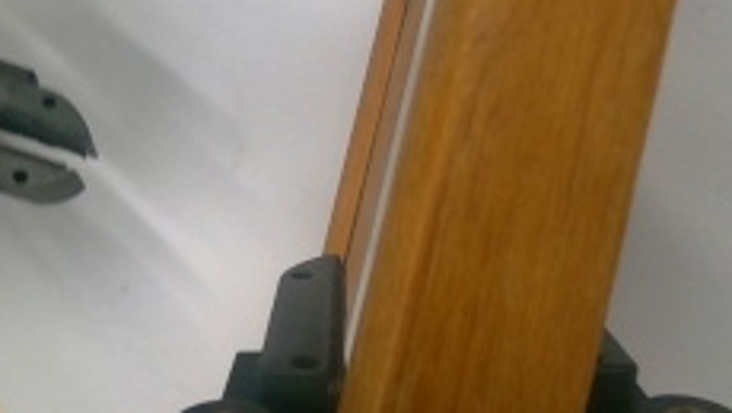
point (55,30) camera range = 23.1 cm
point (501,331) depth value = 6.3 cm
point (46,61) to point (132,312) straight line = 9.1 cm
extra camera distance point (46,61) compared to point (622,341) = 6.7 cm
